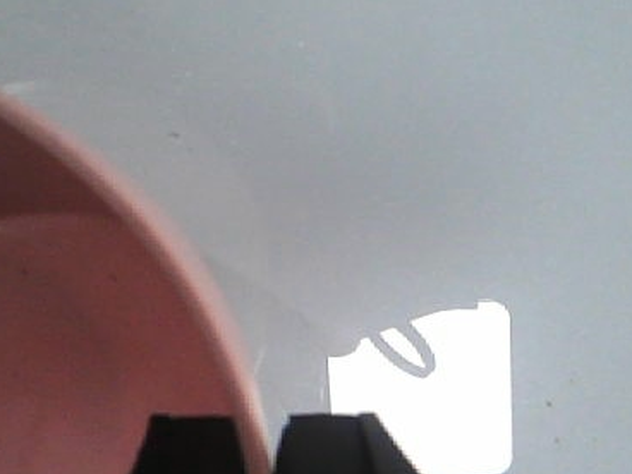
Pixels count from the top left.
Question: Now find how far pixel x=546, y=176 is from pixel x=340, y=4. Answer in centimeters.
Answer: 6.1 centimetres

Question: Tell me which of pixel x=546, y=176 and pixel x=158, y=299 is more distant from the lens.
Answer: pixel x=546, y=176

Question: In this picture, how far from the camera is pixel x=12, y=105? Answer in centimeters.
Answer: 17.6 centimetres

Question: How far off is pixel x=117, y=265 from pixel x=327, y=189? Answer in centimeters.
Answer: 5.1 centimetres

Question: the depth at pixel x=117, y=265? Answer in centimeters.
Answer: 17.2 centimetres

